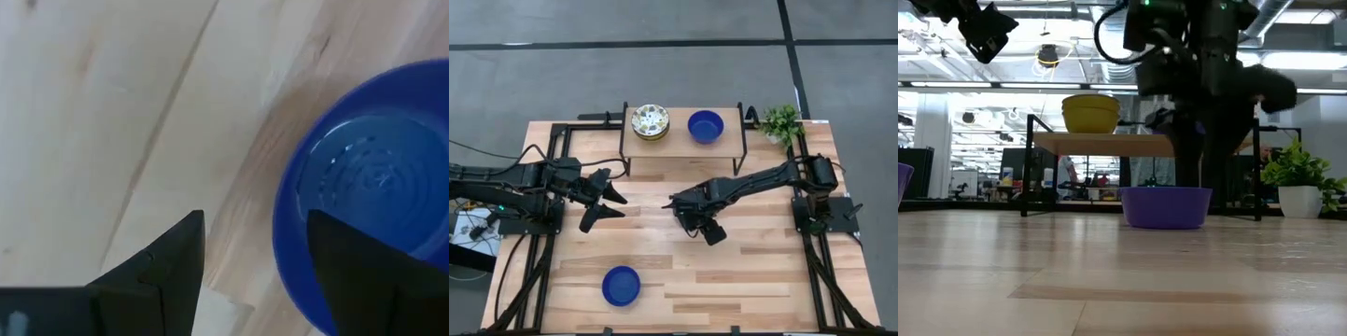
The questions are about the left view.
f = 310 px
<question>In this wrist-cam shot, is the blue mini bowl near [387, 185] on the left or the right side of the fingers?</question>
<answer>right</answer>
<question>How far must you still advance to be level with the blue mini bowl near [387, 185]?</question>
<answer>4.3 cm</answer>
